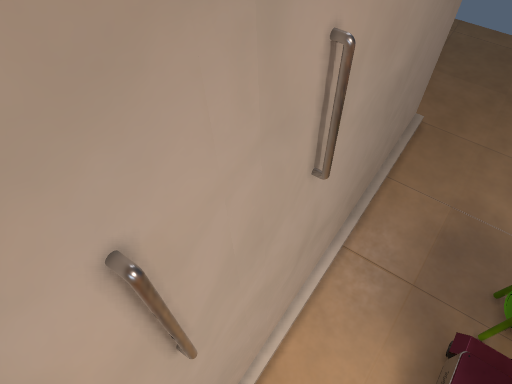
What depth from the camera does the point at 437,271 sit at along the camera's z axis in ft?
6.919

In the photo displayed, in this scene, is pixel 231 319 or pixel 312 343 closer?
pixel 231 319

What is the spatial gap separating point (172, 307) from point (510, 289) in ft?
5.918

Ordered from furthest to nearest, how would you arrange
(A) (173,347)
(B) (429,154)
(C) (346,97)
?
(B) (429,154)
(C) (346,97)
(A) (173,347)

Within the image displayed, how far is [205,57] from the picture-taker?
477 millimetres

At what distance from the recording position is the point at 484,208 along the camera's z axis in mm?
2328

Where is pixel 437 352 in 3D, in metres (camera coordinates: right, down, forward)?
(0.882, 0.780, 1.871)

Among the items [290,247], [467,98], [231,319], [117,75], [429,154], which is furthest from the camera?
[467,98]

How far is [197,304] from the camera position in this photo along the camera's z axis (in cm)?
85.5

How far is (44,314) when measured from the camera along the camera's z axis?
44.9cm

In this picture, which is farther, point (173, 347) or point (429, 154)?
point (429, 154)

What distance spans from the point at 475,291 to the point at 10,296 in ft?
7.243

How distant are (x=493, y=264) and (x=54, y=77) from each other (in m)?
2.379

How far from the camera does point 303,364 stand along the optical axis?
6.108ft

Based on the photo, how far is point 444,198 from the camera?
2.379m

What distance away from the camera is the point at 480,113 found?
2787 millimetres

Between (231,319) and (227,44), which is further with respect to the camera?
(231,319)

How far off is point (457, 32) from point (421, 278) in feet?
7.912

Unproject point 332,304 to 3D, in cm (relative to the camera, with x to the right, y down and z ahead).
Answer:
(40.2, 59.1, 202.5)

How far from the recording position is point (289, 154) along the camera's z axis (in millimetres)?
903

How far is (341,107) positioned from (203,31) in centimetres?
51.9

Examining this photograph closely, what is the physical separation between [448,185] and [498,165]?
1.296ft

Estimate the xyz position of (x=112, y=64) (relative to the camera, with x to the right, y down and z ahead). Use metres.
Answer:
(-0.136, -0.121, 0.365)
